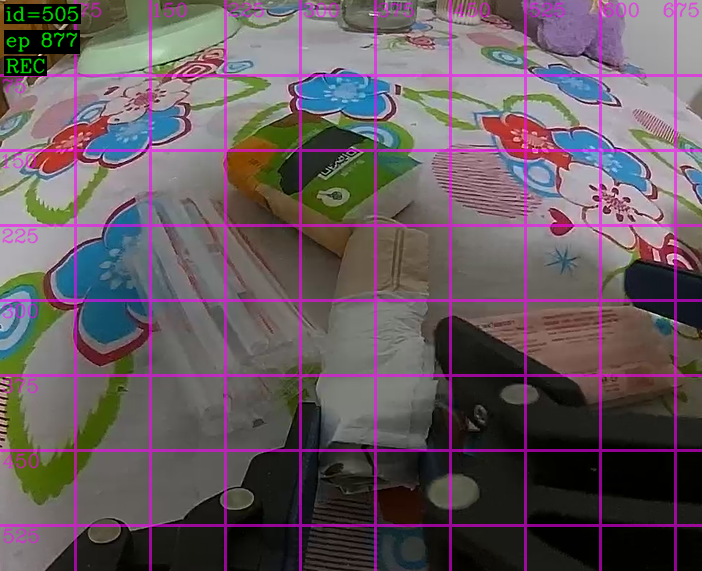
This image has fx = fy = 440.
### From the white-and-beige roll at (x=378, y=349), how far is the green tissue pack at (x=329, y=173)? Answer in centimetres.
7.9 centimetres.

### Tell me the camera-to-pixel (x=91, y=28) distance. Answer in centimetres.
42.5 centimetres.

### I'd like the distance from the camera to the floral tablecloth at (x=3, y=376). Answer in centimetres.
13.1 centimetres.

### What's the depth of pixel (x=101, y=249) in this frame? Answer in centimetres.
17.6 centimetres.

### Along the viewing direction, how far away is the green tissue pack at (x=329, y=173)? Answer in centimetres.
17.0 centimetres.

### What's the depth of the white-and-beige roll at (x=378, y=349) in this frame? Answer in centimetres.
12.4 centimetres.

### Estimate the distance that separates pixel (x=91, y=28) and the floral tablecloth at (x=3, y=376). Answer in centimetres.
51.3 centimetres.

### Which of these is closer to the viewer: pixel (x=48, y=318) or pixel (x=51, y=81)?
Pixel (x=48, y=318).

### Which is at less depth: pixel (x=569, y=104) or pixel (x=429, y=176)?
Pixel (x=429, y=176).

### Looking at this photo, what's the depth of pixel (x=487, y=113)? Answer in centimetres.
26.5 centimetres.

